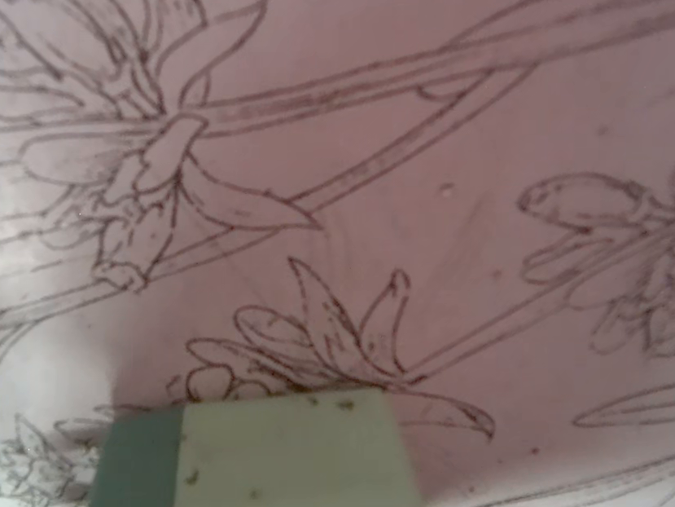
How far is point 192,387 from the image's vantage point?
0.089 metres

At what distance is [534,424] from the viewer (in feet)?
0.344

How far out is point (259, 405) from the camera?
0.089 metres

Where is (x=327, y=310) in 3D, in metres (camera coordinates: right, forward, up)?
(-0.002, 0.086, -0.008)

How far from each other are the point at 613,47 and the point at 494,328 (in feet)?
0.130

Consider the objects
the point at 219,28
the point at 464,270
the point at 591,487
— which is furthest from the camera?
the point at 591,487

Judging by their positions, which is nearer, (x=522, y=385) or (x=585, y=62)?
(x=585, y=62)

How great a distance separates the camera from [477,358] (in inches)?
3.76

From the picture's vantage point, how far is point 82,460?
9.3 cm

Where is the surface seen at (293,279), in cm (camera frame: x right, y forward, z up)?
(-0.7, 8.2, -0.4)

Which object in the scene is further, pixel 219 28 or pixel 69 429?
pixel 69 429

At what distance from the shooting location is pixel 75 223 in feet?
0.235

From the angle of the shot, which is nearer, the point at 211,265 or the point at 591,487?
the point at 211,265

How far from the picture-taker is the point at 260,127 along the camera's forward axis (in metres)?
0.071

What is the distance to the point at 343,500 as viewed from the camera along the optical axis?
75mm

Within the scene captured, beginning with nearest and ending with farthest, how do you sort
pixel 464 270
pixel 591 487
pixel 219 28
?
pixel 219 28
pixel 464 270
pixel 591 487

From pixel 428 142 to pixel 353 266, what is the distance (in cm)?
1.9

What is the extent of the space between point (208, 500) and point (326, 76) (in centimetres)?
5.5

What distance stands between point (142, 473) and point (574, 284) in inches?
2.74

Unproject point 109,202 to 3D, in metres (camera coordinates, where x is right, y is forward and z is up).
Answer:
(-0.032, 0.071, 0.007)

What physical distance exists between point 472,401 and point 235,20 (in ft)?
0.228

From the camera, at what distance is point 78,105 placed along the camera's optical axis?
65 millimetres
